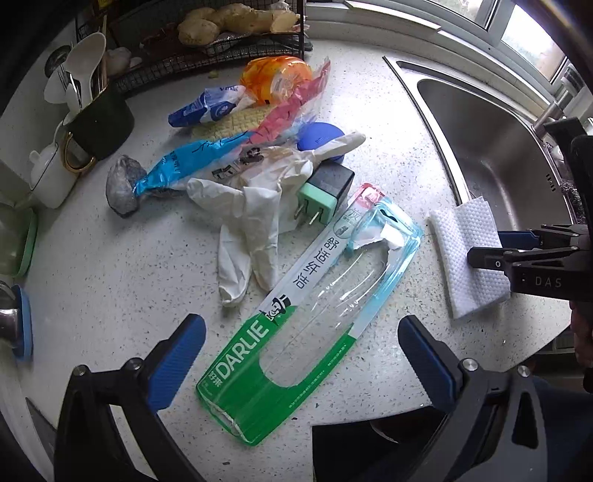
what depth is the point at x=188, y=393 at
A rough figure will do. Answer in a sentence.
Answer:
The point at x=188, y=393 sits 156 mm from the camera.
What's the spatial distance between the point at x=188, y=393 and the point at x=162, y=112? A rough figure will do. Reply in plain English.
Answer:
Straight-line distance, the point at x=188, y=393 to the point at x=162, y=112: 366 mm.
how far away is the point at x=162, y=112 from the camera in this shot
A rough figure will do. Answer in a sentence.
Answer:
The range from the camera to the point at x=162, y=112 is 258 mm.
